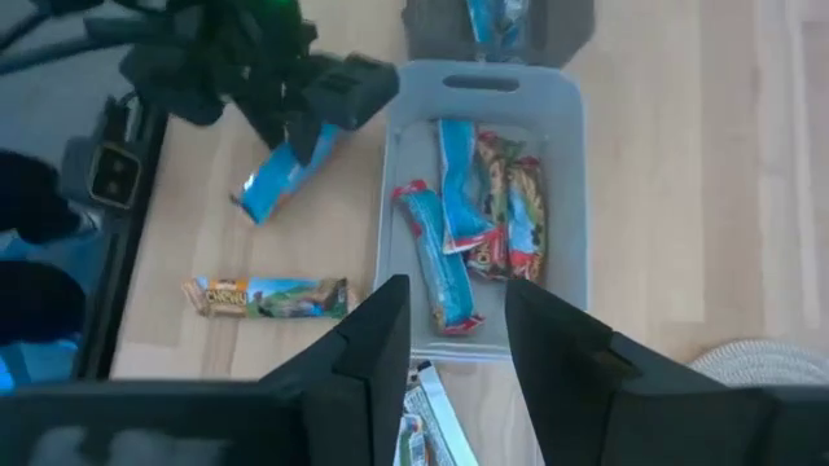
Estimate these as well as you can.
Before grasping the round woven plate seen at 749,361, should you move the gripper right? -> Yes.
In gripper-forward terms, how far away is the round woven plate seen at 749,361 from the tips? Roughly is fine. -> Still 7 inches.
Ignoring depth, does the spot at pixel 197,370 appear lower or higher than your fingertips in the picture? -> In the picture, the spot at pixel 197,370 appears lower than the fingertips.
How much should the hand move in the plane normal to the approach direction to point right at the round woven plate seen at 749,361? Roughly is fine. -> It's 10 inches right and 6 inches down in the gripper's frame.
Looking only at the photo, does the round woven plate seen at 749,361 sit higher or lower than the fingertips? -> In the photo, the round woven plate seen at 749,361 appears lower than the fingertips.
